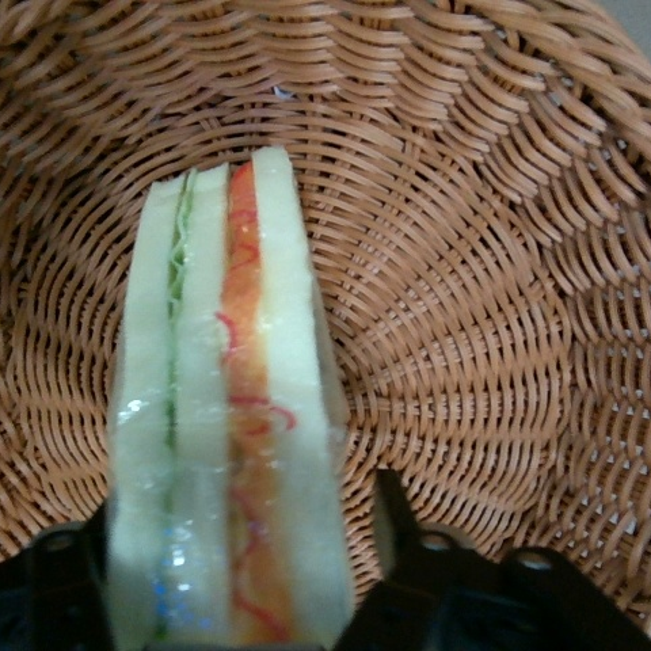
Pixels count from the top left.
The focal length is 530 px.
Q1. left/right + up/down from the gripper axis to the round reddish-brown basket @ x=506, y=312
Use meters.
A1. 0.082 m right; 0.055 m up.

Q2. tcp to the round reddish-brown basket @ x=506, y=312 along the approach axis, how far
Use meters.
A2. 0.029 m.

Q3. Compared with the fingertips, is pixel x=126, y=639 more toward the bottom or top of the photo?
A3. Bottom.

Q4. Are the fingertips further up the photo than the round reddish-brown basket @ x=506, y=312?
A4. No.

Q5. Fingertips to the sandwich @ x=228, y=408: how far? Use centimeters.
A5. 5.6 cm.

